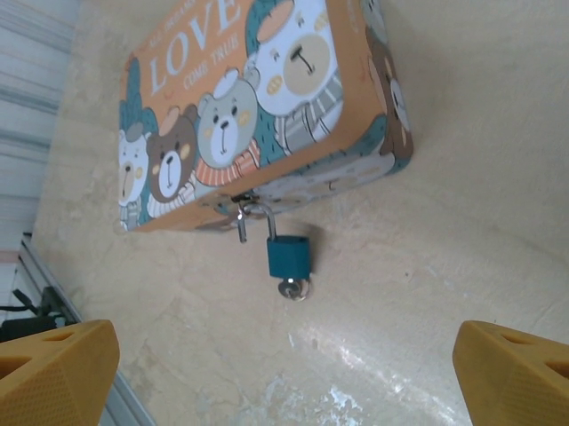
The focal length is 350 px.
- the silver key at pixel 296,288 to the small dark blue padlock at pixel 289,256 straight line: 2.4 cm
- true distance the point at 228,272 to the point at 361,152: 15.2 cm
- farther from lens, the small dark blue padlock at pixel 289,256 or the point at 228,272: The point at 228,272
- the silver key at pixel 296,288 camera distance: 20.7 cm
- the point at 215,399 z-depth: 25.5 cm
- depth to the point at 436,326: 16.0 cm
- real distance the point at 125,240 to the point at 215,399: 20.4 cm
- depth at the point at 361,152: 14.8 cm
